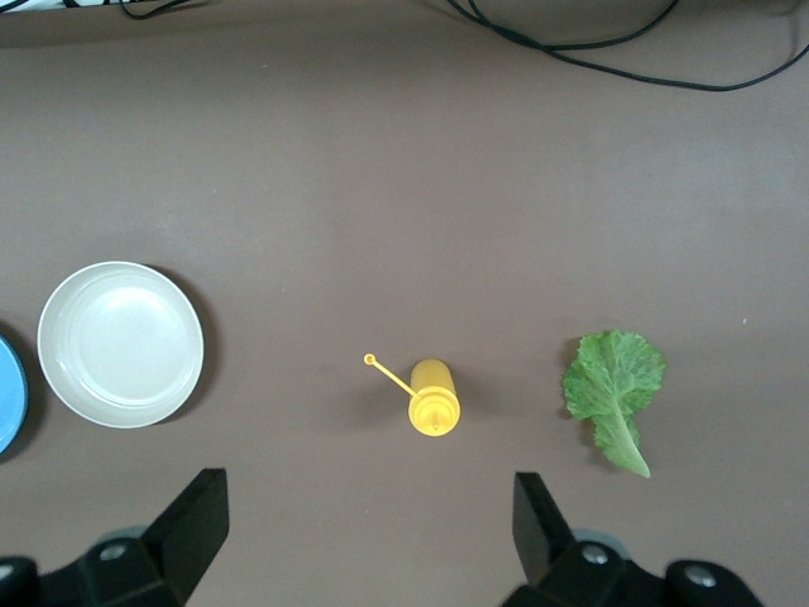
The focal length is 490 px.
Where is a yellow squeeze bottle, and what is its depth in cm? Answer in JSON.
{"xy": [434, 411], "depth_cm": 44.2}
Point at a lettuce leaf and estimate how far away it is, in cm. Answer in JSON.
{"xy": [613, 378], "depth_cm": 56.5}
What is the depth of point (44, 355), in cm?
57.1
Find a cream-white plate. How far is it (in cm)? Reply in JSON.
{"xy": [119, 338], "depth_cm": 58.7}
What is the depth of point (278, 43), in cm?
56.4
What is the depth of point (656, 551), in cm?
60.3
